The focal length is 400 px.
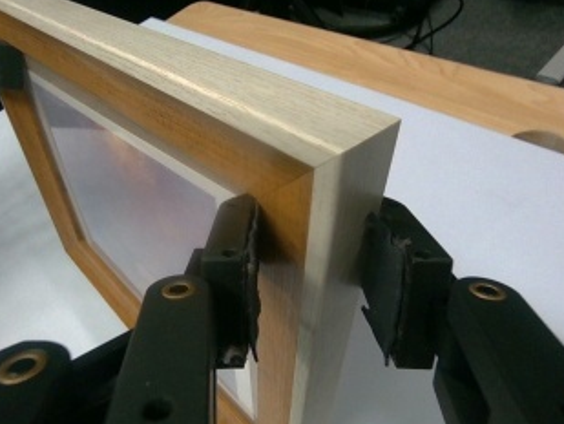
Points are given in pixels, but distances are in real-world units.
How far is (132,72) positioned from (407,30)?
5.436 ft

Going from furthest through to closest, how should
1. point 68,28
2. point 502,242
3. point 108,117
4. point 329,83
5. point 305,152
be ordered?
point 329,83 > point 502,242 > point 108,117 > point 68,28 > point 305,152

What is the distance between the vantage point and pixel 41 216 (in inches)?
14.25

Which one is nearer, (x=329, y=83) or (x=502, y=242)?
(x=502, y=242)

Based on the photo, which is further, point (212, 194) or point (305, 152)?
point (212, 194)

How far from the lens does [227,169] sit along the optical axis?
0.10 metres

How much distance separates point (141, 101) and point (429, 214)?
8.70 inches

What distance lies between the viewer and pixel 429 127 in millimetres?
341

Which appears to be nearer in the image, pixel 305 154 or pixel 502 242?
pixel 305 154

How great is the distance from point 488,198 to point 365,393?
0.534 feet

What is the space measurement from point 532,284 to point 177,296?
245 mm

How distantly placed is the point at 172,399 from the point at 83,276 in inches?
11.82

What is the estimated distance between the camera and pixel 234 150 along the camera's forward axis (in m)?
0.10

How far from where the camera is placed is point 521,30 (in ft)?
4.66

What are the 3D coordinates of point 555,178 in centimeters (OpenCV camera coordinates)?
(19.4, -2.4, 28.6)

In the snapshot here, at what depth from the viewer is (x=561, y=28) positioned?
137.9 centimetres

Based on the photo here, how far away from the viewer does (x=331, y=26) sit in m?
1.63

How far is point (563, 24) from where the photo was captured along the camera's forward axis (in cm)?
138.9

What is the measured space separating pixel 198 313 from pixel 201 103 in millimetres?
55

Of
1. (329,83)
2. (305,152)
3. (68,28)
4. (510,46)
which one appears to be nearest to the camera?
(305,152)

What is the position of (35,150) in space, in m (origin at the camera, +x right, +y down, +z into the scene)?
(-0.162, -0.040, 0.254)

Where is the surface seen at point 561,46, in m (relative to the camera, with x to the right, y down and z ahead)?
(0.918, -0.545, 1.323)

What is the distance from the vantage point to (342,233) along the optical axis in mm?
87
